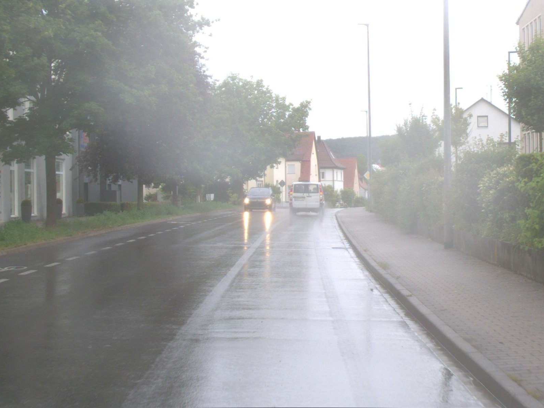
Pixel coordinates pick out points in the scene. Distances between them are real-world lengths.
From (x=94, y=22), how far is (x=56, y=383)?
25908mm

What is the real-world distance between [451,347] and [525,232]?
7280mm

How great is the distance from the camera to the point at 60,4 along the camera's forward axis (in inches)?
807

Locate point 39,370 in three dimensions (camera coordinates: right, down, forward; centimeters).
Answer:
(-191, 136, 962)

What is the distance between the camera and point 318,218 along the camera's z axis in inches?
2455

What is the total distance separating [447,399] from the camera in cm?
849

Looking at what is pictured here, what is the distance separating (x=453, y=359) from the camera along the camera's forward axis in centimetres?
1050

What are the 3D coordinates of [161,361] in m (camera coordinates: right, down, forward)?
(-0.95, 1.35, 10.04)

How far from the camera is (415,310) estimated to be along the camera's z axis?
48.2ft

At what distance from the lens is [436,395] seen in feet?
28.6

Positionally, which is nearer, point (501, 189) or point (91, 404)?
point (91, 404)

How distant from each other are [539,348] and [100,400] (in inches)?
162

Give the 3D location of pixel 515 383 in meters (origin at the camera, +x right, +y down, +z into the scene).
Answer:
(1.80, 1.32, 8.59)

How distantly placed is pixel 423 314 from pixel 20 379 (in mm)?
5998

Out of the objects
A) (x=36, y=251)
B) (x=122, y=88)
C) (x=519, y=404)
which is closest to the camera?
(x=519, y=404)

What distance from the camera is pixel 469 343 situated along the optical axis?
10673 mm

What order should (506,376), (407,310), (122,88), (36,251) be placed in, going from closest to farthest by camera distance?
1. (506,376)
2. (407,310)
3. (36,251)
4. (122,88)

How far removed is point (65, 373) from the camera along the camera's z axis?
373 inches

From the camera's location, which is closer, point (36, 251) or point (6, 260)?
point (6, 260)

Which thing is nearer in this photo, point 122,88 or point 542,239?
point 542,239

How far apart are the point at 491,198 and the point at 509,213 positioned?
1752 millimetres

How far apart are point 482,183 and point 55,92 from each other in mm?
17443

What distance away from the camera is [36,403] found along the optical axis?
8.12m
